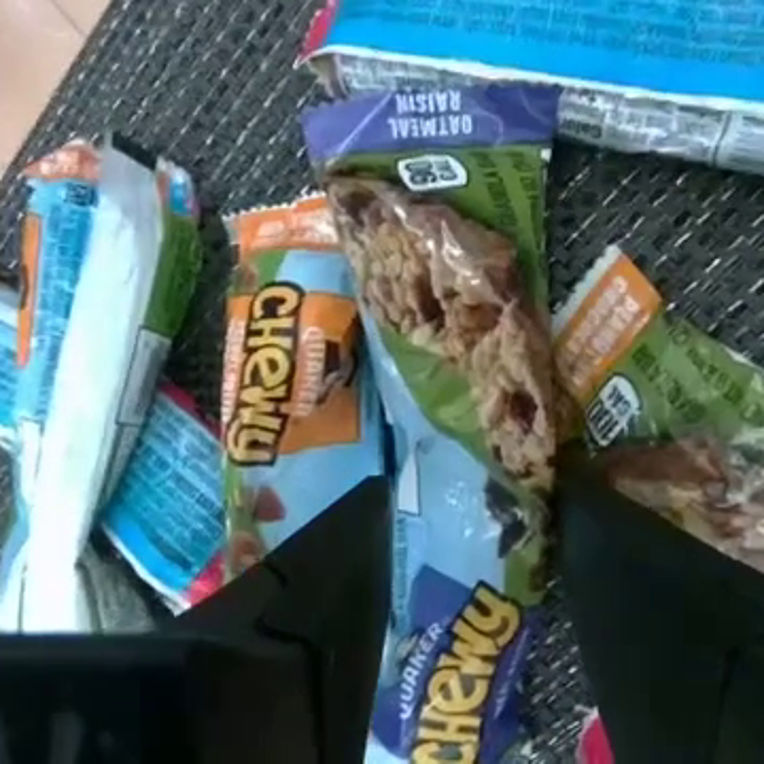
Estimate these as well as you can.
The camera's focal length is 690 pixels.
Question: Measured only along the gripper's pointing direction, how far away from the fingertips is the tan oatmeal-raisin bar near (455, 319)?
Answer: The tan oatmeal-raisin bar near (455, 319): 0.7 centimetres.

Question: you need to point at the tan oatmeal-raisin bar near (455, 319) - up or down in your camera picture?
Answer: Up, in the camera frame.

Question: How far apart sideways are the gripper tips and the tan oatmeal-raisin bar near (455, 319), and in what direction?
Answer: Roughly 0.4 centimetres left for the tan oatmeal-raisin bar near (455, 319).

